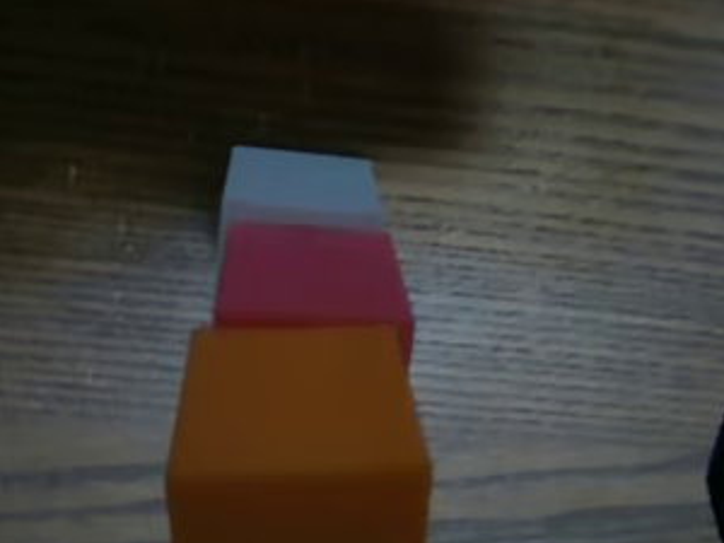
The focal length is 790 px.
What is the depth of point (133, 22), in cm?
13.7
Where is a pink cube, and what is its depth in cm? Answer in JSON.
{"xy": [307, 276], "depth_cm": 11.0}
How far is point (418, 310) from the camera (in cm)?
15.8
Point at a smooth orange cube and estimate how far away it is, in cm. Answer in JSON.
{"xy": [298, 471], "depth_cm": 7.9}
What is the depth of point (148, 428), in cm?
16.4
